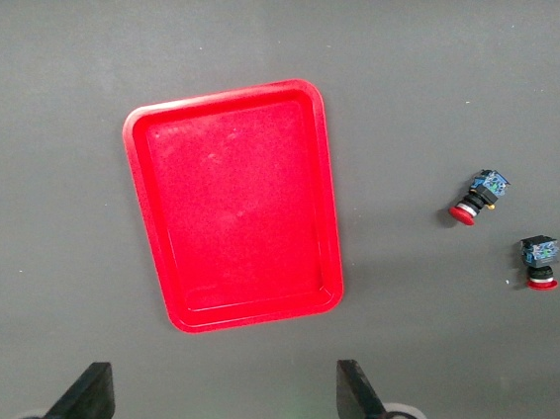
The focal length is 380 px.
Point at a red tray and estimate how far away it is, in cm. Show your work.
Location: (231, 167)
Edge pixels: (218, 93), (258, 321)
Span in the image = sqrt((258 - 218)^2 + (321 - 93)^2) = 231 px
Real span ≈ 33.3 cm
Distance = focal length * real span / span in the image = 380 * 33.3 / 231 = 54.8 cm
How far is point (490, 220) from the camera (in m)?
0.576
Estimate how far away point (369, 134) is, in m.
0.536
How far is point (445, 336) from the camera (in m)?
0.629
